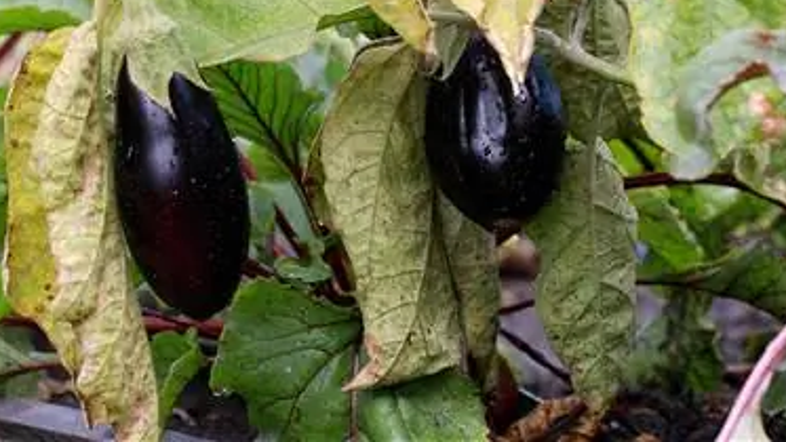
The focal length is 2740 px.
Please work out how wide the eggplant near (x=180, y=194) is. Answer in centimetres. 6.3 centimetres
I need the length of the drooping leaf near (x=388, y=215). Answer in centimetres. 17.2 centimetres
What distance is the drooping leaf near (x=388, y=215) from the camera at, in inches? 55.8 inches
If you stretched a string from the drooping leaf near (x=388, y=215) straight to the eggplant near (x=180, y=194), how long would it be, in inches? 4.7 inches
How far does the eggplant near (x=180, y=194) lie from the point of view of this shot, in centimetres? 136.0 centimetres
